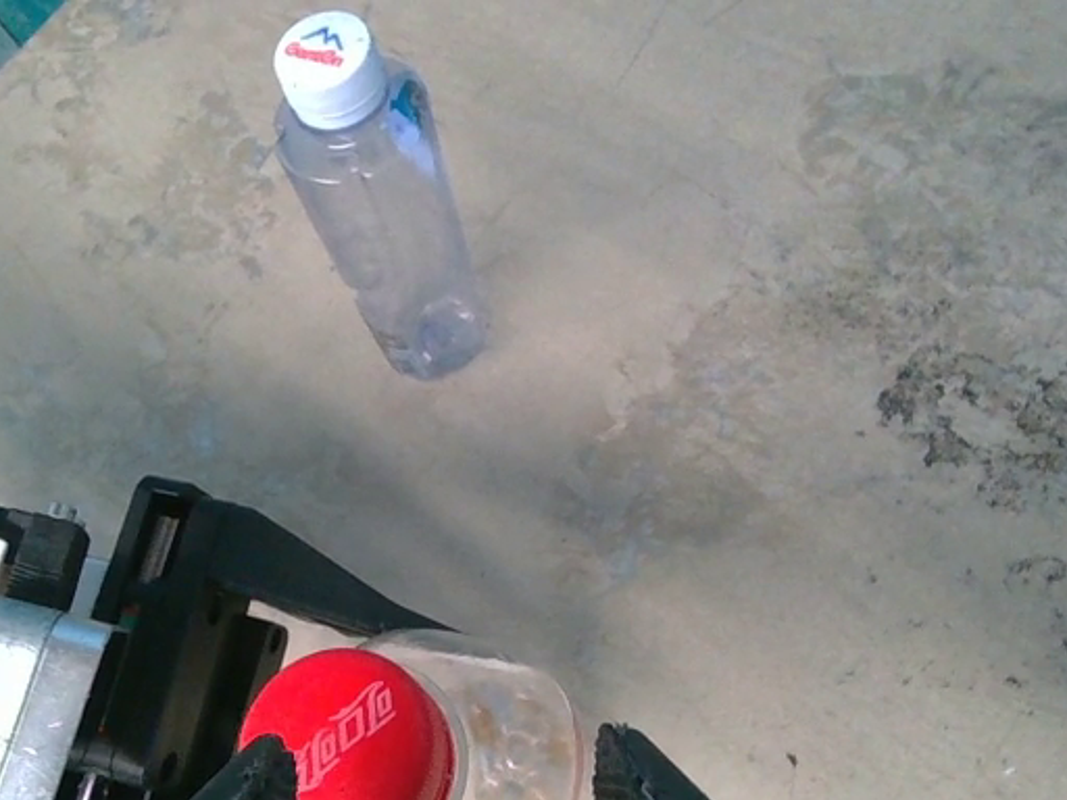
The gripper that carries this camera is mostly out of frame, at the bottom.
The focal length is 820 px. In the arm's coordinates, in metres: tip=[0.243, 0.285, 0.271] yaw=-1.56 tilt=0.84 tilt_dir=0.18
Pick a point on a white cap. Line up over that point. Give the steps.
White cap: pixel (332, 63)
Spot straight below the gripper: (530, 778)
Error right in the image ≈ -0.050 m
Error up in the image ≈ 0.205 m
Image right, in the arm's axes = (cos(yaw), sin(yaw)) = (cos(-1.56), sin(-1.56)) = (0.011, -1.000)
Image up, in the arm's axes = (-sin(yaw), cos(yaw)) = (1.000, 0.011)
Move = error right × image right + error up × image up = -0.050 × (0.011, -1.000) + 0.205 × (1.000, 0.011) = (0.204, 0.052) m
Goal = tip + move = (0.243, 0.285) + (0.204, 0.052) = (0.447, 0.337) m
Length of the move = √(0.204² + 0.052²) = 0.211 m
Lined up before moving (within 0.02 m)? 0.211 ≥ 0.02, so no
